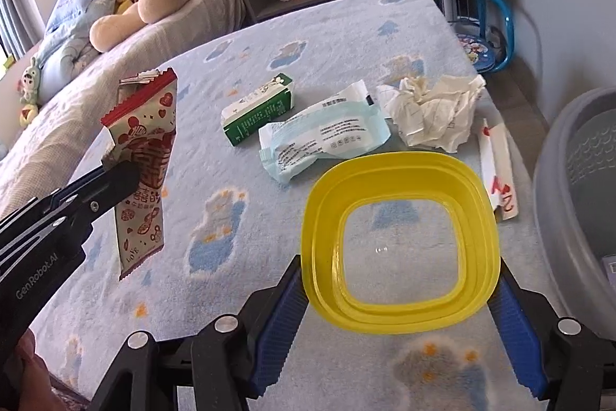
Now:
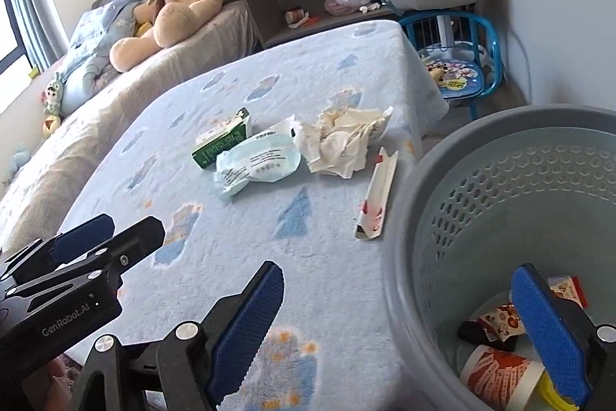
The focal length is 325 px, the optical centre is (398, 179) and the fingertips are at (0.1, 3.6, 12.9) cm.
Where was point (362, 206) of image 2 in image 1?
[492, 182]
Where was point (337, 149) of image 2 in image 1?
[443, 119]
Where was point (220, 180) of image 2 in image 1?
[270, 159]
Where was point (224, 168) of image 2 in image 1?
[279, 144]
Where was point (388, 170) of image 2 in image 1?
[502, 144]
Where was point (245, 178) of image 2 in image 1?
[312, 154]
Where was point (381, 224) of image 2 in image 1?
[516, 202]
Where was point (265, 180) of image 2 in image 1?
[340, 157]
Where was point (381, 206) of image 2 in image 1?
[508, 183]
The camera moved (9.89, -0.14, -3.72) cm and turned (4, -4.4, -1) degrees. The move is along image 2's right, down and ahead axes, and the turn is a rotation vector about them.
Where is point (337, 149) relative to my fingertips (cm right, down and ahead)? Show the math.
In image 1: (443, 119)
Lens distortion: small
Corrected for the turn = (443, 119) rotated by (-4, 4.4, 1) degrees = (469, 143)
Parallax in x = 469 - 337 = 132 px
Pixels from centre = 469 - 398 = 71 px
Depth = (focal length * move right - pixels from centre * move ahead) / parallax = (325 * 9.89 - 71 * (-3.72)) / 132 = (3214.25 - (-264.12)) / 132 = 3478.37 / 132 = 26.4 cm
Right of the camera = (x - centre x) * depth / focal length = (337 - 398) * 26.4 / 325 = -5.0 cm
Down from the camera = (y - centre y) * depth / focal length = (149 - 179) * 26.4 / 325 = -2.4 cm
From the fingertips = (right, down, depth) - fingertips = (-5.0, -2.4, 26.4) - (0.1, 3.6, 12.9) = (-5.1, -6.0, 13.5) cm
Would closing now pinch that exact spot? no
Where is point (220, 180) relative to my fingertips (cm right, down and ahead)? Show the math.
In image 1: (270, 159)
Lens distortion: too large to triangulate
Depth by eye: about 29.5 cm
Right of the camera: about -18.2 cm
Down from the camera: about 0.2 cm
From the fingertips = (right, down, depth) - fingertips = (-18.2, 0.2, 29.5) - (0.1, 3.6, 12.9) = (-18.3, -3.4, 16.6) cm
Would closing now pinch that exact spot? no
